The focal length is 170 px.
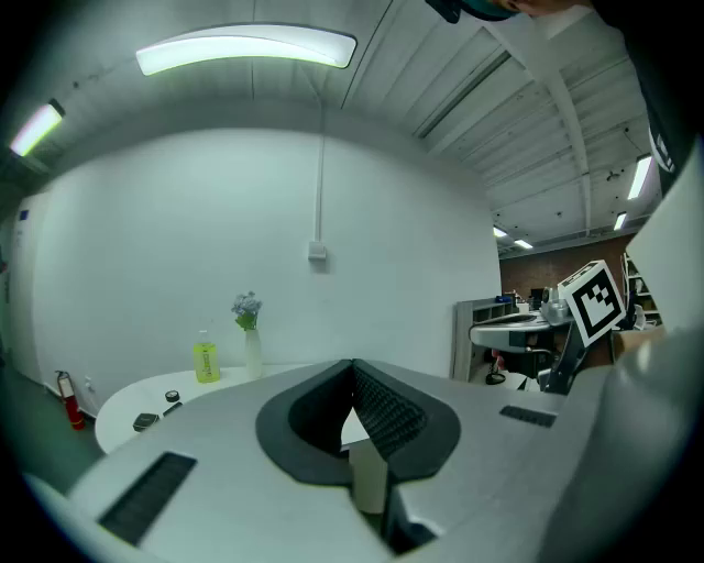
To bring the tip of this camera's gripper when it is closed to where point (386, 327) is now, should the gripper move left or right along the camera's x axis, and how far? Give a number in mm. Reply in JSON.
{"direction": "right", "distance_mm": 214}

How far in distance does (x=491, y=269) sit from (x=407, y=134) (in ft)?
5.13

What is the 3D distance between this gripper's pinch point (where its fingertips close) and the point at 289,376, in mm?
50

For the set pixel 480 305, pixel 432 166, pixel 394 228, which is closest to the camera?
pixel 394 228

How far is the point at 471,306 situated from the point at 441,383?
4.072ft

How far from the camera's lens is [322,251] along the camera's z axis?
2.746 feet

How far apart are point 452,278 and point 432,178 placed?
0.87m

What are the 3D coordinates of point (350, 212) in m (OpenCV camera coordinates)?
(0.003, -0.389, 0.949)

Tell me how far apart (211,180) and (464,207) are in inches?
78.56

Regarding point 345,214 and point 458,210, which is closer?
point 345,214

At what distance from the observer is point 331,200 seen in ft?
3.01

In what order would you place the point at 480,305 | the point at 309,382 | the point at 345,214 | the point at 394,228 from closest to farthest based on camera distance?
the point at 309,382, the point at 345,214, the point at 394,228, the point at 480,305

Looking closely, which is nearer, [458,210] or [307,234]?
[307,234]

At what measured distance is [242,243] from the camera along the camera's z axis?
747mm

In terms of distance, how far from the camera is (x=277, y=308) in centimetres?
78.3

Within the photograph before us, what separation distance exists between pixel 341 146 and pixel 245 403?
1329mm

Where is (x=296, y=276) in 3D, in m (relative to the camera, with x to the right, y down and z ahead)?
(-0.272, -0.008, 0.826)

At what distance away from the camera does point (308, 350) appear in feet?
2.66

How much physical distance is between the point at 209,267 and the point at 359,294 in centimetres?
80.1

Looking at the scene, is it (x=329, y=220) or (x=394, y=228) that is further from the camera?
(x=394, y=228)

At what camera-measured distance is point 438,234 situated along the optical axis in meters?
1.17

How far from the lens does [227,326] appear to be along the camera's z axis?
27.33 inches

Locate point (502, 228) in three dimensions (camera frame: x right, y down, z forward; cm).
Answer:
(276.9, -91.1, 233.4)

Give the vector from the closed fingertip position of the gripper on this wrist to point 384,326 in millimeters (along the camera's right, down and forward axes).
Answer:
(199, 234, 852)

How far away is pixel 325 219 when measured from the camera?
897 millimetres

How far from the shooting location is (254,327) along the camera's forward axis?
623 mm

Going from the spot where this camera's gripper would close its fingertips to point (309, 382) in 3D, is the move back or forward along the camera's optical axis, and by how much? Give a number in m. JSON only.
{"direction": "back", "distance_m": 0.033}
